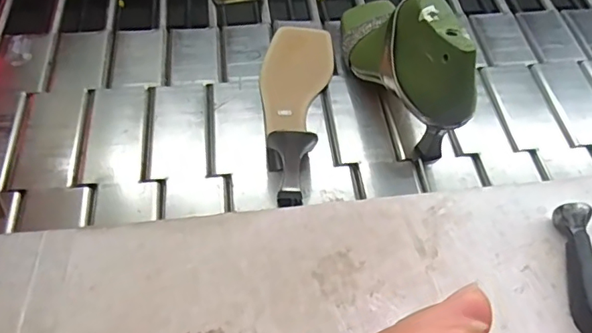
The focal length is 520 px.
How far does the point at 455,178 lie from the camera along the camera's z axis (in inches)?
20.55

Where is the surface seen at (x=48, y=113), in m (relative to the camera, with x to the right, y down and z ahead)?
(-0.261, -0.056, 0.545)

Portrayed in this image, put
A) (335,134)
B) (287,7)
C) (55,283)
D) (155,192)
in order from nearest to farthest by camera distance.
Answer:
(55,283), (155,192), (335,134), (287,7)

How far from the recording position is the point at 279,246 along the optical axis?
15.95 inches

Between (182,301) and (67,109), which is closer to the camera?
(182,301)

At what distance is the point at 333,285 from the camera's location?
0.390 m

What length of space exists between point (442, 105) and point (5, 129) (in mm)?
433

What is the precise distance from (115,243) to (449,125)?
0.307 meters

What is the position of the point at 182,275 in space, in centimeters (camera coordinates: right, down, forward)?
(-8.5, 8.2, 39.0)

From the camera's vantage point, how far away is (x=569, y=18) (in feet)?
2.223

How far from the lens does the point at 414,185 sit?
1.683 ft

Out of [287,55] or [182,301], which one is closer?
[182,301]

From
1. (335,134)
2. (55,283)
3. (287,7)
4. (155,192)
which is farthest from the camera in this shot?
(287,7)

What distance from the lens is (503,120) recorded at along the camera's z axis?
575 millimetres

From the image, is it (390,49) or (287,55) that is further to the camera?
(287,55)

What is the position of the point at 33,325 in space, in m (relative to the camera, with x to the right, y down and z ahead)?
(-0.183, 0.111, 0.360)

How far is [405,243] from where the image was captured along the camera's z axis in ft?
1.357

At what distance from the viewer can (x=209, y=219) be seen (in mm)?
423

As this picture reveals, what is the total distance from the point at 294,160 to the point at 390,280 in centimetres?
14.7

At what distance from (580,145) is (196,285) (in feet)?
1.407

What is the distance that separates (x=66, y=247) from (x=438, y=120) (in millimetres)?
333

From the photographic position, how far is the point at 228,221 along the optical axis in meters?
0.421

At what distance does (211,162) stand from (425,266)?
0.234m
